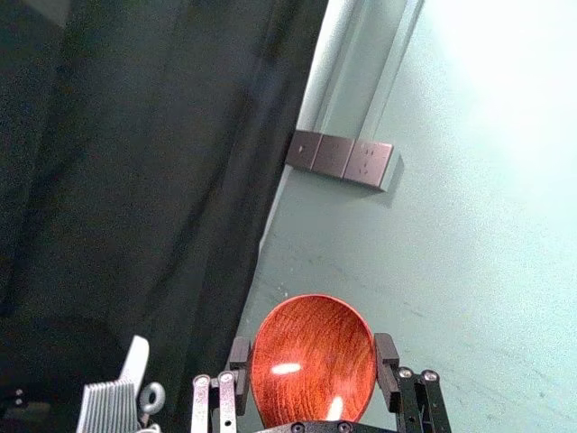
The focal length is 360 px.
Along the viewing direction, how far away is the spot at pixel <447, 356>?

About 24.1 inches.

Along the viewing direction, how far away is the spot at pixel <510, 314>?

About 22.2 inches.

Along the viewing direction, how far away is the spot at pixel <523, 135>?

About 23.3 inches.

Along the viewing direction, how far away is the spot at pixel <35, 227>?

About 25.7 inches.

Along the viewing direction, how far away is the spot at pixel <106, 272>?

About 30.1 inches.

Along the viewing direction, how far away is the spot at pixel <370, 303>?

About 28.2 inches.

